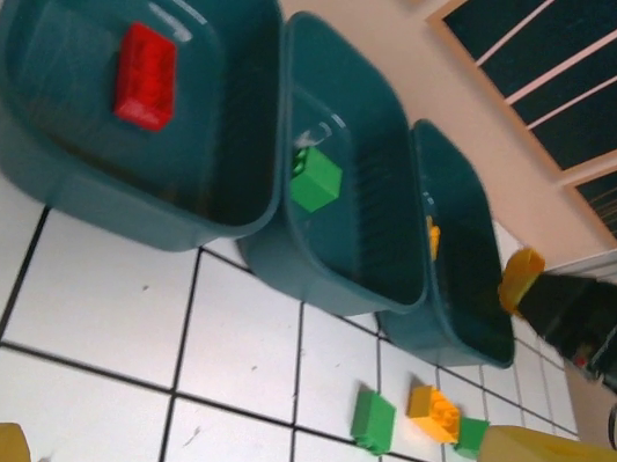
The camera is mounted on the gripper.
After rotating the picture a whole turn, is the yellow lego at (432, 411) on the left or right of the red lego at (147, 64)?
right

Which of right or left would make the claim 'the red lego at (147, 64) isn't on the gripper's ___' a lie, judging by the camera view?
left

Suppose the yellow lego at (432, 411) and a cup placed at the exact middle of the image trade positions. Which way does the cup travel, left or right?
right

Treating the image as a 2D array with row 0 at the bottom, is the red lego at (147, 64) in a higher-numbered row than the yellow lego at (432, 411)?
yes

